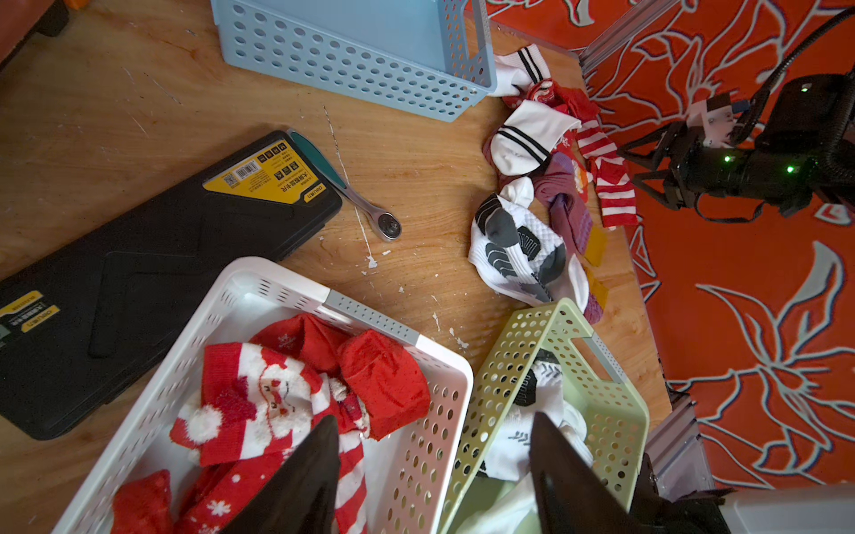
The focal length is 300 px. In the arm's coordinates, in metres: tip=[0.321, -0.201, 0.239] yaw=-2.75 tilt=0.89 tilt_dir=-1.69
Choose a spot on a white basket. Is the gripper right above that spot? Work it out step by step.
White basket: pixel (414, 497)
Spot straight below the gripper: (323, 381)
Gap right in the picture: about 0.081 m
Gap up in the picture: about -0.090 m
Picture right, in the arm's axes = (cos(yaw), sin(yaw)) = (cos(-2.75), sin(-2.75)) = (-0.924, -0.382)
Picture up, in the arm's axes = (-sin(yaw), cos(yaw)) = (0.382, -0.924)
Move = gap right * picture right + gap up * picture up = 0.081 * (-0.924, -0.382) + (-0.090) * (0.382, -0.924) = (-0.109, 0.052) m
Goal = tip + move = (0.321, -0.201) + (-0.109, 0.052) = (0.212, -0.149) m
Distance to move = sqrt((-0.109)^2 + 0.052^2) = 0.121 m
Lined up (within 0.02 m)? 0.121 >= 0.02, so no
